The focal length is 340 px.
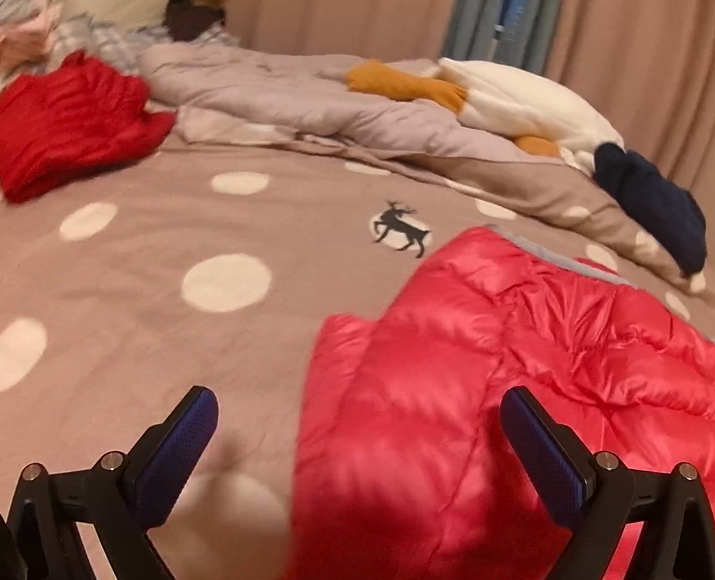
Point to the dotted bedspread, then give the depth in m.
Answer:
(144, 256), 0.235 m

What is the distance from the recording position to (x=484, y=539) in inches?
3.26

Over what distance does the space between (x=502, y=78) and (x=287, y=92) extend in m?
0.43

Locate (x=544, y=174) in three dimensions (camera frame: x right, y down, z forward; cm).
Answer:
(27.9, -17.3, 43.1)

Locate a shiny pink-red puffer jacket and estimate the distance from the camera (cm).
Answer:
(556, 383), 11.6 cm

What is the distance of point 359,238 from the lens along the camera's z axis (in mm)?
312

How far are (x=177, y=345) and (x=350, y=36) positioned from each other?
4.255 feet

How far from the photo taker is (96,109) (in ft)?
1.07

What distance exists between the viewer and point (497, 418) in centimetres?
11.1

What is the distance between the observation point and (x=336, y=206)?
0.35 meters

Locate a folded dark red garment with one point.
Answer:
[66, 124]

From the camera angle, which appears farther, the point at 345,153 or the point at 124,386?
the point at 345,153

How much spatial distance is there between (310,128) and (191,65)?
41.8 cm

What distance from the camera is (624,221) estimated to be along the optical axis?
1.449 feet

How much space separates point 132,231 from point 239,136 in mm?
281

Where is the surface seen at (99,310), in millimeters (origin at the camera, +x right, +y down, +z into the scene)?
(-180, 13, 186)

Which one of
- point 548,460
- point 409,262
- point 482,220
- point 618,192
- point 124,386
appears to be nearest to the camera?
point 548,460

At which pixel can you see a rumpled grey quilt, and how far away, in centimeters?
(282, 101), 53.9 centimeters

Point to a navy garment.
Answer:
(648, 201)

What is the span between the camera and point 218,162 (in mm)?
387

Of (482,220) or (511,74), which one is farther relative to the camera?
(511,74)

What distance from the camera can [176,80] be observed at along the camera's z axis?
1.814ft
